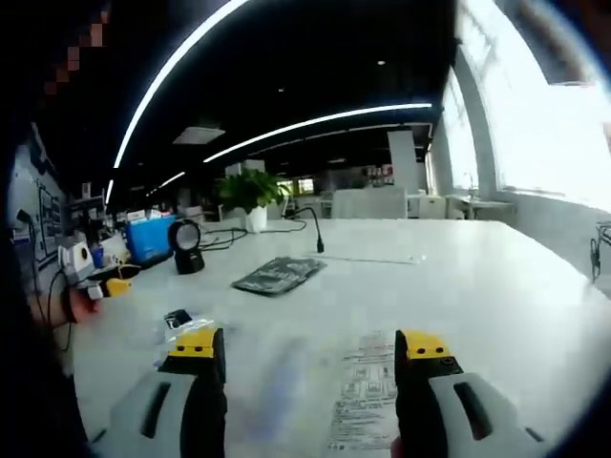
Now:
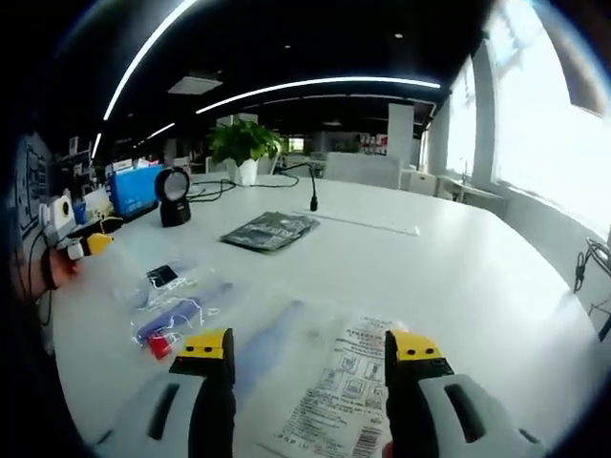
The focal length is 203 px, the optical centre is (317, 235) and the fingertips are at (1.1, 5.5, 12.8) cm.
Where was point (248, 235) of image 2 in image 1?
[258, 280]
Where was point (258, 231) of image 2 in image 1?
[266, 276]
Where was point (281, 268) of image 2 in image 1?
[289, 309]
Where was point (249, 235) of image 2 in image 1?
[258, 280]
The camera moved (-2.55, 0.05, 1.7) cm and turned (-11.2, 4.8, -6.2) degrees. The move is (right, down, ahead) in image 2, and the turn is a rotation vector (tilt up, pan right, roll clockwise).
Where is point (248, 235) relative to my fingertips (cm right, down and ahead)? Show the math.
Same point in image 1: (258, 280)
Lens distortion: too large to triangulate
Depth ≈ 34.4 cm
Right of the camera ≈ -12.2 cm
Down from the camera ≈ 0.0 cm
Offset = (right, down, depth) − fingertips = (-12.2, 0.0, 34.4) − (1.1, 5.5, 12.8) = (-13.3, -5.5, 21.6) cm
Would closing now pinch that exact spot? no
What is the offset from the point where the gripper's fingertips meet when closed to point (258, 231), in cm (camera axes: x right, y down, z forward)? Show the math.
Same point in image 1: (266, 276)
Lens distortion: too large to triangulate
Depth ≈ 36.1 cm
Right of the camera ≈ -10.9 cm
Down from the camera ≈ -0.7 cm
Offset = (right, down, depth) − fingertips = (-10.9, -0.7, 36.1) − (1.1, 5.5, 12.8) = (-12.0, -6.2, 23.3) cm
Would closing now pinch that exact spot? no
